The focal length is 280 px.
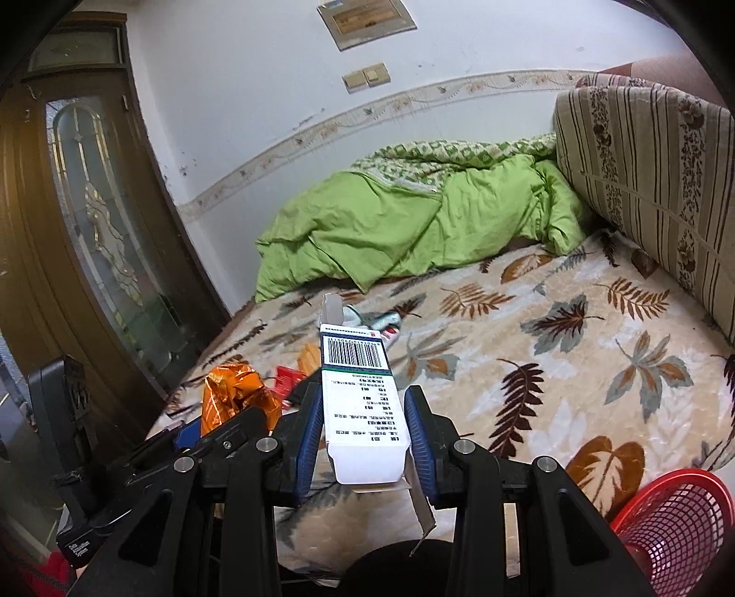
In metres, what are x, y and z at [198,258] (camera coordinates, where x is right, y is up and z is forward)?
(-0.791, 0.281, 1.180)

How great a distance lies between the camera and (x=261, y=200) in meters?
1.09

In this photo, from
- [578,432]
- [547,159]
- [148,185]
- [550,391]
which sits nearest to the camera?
[578,432]

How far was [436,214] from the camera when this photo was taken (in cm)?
73.0

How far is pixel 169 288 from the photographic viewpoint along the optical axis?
1016 millimetres

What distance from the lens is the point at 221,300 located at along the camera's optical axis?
50.81 inches

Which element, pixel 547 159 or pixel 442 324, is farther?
pixel 547 159

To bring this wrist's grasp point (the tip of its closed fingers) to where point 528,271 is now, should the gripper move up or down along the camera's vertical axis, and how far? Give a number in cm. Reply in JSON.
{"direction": "up", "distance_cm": 14.2}

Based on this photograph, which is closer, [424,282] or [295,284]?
[424,282]

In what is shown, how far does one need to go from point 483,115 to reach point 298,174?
0.76 m

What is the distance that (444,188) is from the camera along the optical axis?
0.73 meters

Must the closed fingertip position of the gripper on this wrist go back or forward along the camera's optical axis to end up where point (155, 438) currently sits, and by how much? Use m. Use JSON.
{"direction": "forward", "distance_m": 0.028}

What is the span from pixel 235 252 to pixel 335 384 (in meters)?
1.33

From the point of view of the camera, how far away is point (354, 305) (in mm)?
710

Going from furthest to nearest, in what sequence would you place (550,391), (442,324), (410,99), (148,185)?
(148,185) → (410,99) → (442,324) → (550,391)

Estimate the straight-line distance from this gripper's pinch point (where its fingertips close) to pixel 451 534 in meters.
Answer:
0.21

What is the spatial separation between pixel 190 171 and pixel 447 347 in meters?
1.38

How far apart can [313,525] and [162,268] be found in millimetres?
1182

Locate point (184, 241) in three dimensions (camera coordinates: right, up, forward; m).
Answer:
(-0.840, 0.358, 1.110)

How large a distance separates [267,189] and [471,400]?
3.673 ft

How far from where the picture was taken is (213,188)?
109.1 centimetres

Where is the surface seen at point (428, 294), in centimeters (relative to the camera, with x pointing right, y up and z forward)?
(15.2, 5.1, 63.3)

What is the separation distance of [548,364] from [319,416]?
0.36 meters

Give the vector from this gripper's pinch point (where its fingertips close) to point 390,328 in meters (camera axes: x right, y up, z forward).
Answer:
(0.050, 0.015, 0.385)

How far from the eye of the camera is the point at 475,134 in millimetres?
821

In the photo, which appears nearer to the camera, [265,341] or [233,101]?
[265,341]

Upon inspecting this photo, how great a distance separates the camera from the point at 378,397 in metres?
0.11
